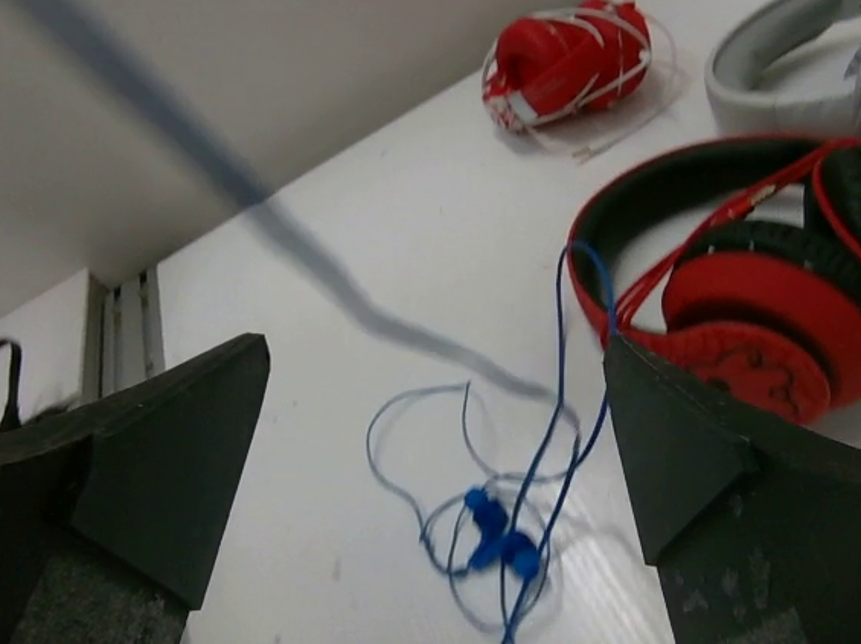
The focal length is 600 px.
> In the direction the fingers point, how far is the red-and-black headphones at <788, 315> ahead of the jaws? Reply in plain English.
About 0.048 m.
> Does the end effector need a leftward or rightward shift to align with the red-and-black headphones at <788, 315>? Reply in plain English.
Should be right.
